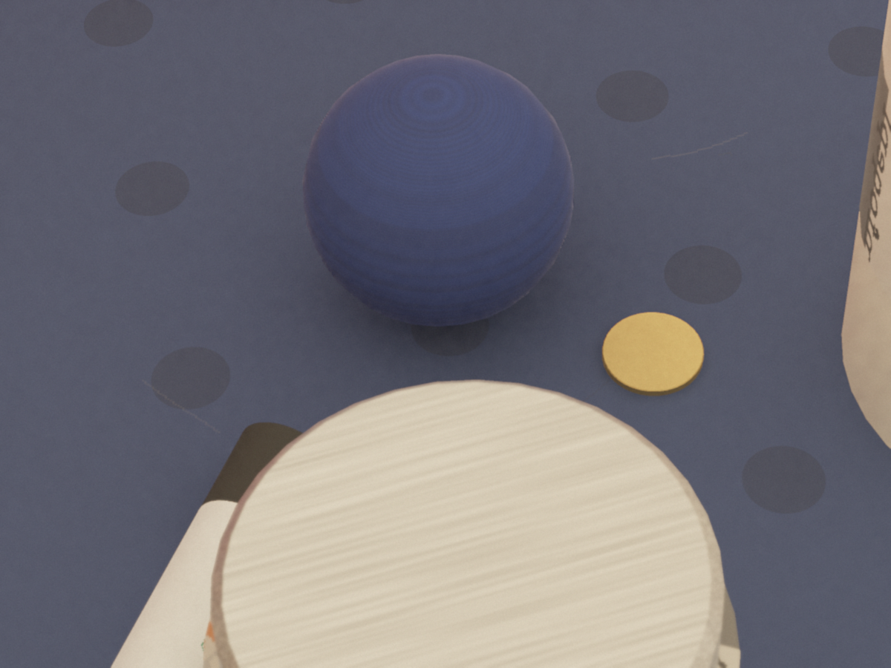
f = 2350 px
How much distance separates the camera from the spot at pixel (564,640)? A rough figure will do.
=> around 333 millimetres
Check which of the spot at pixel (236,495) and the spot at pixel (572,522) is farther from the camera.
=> the spot at pixel (236,495)
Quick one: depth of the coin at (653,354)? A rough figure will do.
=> around 496 millimetres
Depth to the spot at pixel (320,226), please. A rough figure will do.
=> around 480 millimetres
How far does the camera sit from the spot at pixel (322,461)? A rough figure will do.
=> around 354 millimetres
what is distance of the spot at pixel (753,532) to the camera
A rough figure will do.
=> around 469 millimetres
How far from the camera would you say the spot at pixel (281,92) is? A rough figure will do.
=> around 552 millimetres
